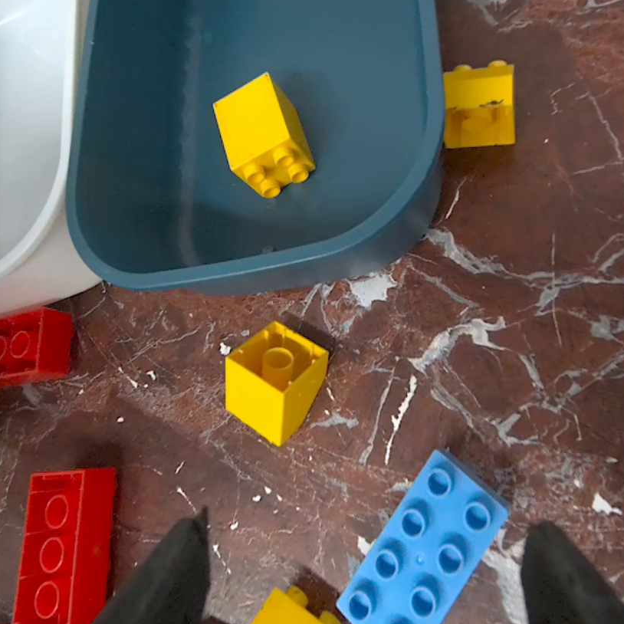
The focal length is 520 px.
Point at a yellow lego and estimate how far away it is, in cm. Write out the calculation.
Pixel: (477, 103)
Endpoints: (478, 69), (480, 146)
Size in pixels = √((480 − 478)² + (146 − 69)²) = 77 px
Real size ≈ 3.4 cm
Depth = focal length × real size ÷ size in pixels = 520 × 3.4 ÷ 77 = 23.0 cm
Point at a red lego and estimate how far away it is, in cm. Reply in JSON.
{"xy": [8, 346], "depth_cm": 26.9}
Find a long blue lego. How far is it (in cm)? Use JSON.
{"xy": [422, 553], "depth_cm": 18.4}
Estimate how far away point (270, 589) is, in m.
0.216
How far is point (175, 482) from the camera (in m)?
0.242
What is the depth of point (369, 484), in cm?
21.5
